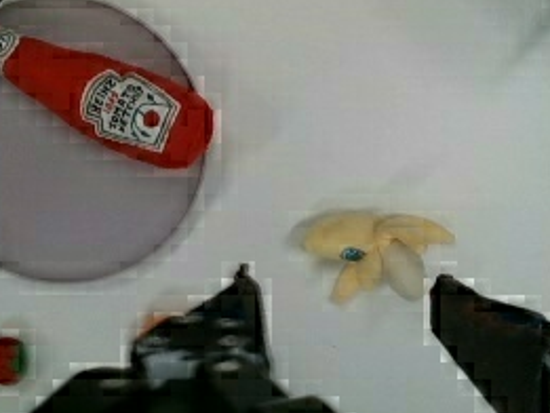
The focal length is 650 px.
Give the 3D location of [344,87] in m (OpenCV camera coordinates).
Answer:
(0.064, -0.109, 0.601)

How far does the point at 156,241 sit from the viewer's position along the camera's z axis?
578mm

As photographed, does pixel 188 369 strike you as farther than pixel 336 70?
No

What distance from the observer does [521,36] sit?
0.618 meters

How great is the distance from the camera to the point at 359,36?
23.69 inches

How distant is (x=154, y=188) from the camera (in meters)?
0.580

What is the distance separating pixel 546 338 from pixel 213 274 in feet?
1.537

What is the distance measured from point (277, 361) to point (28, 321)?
0.226 metres

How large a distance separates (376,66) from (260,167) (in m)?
0.142

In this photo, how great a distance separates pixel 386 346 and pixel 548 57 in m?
0.305

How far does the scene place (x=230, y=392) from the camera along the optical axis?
0.332 ft

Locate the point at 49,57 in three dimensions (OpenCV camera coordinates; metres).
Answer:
(-0.183, -0.121, 0.515)

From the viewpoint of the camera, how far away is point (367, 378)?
0.602 meters

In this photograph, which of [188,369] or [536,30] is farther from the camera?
[536,30]

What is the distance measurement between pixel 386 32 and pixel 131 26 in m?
0.233

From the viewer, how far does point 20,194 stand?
1.871ft

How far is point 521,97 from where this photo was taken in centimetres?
61.9

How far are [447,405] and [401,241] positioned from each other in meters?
0.155

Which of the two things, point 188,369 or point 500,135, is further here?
point 500,135

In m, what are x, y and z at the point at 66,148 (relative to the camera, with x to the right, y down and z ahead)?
(-0.189, -0.052, 0.575)

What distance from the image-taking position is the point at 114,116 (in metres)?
0.504
